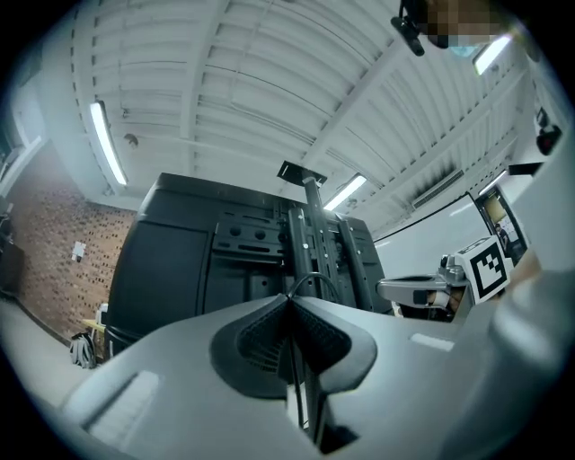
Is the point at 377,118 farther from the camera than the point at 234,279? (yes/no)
Yes
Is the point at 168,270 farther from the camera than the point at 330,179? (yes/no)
No
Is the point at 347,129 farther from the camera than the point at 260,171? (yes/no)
No
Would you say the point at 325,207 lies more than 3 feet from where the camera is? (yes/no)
Yes
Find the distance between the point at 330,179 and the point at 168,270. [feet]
7.3 feet
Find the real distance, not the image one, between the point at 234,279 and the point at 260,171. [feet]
5.9 feet
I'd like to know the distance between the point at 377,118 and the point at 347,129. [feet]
1.4 feet
